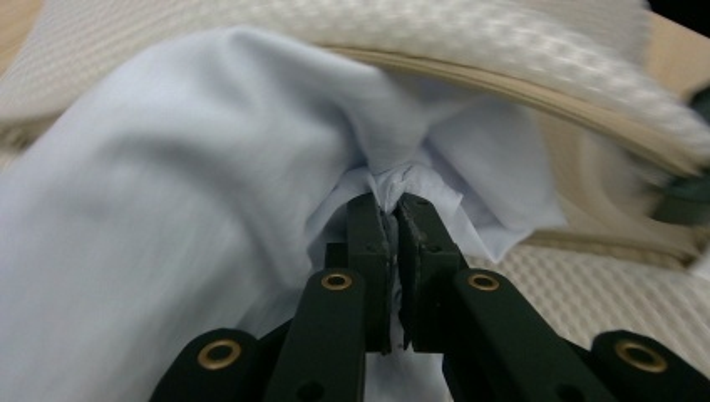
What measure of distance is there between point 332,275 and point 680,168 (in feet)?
0.23

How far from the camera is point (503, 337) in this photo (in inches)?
2.13

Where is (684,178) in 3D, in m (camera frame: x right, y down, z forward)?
(0.065, -0.005, 0.071)

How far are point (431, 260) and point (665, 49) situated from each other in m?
0.28

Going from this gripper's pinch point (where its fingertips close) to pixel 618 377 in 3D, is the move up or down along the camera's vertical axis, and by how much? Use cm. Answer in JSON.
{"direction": "down", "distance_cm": 1.7}

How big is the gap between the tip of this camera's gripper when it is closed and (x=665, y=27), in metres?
0.28

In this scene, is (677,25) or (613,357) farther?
(677,25)

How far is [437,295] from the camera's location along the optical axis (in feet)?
0.24

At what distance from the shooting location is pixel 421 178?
10.9 cm

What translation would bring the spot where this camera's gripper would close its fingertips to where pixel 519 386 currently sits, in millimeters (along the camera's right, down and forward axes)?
(12, 16, -67)

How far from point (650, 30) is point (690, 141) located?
249mm

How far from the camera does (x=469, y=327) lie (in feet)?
0.20

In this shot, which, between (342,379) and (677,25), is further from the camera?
(677,25)

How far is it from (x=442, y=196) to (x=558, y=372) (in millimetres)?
68

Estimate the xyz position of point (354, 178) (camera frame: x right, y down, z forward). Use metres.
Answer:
(0.000, -0.007, 0.109)

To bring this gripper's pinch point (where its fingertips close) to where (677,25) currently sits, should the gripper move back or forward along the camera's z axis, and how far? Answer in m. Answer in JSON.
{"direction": "forward", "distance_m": 0.138}

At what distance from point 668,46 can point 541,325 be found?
0.29m

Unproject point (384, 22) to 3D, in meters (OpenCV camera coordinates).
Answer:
(0.006, -0.036, 0.073)

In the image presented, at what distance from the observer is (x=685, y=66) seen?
234 millimetres

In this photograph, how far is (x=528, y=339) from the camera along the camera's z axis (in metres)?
0.05

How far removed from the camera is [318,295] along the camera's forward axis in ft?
0.22

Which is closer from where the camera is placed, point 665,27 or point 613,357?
point 613,357

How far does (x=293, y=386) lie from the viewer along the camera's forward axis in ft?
0.16

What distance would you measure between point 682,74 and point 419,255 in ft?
0.88

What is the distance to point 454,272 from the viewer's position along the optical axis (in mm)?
74
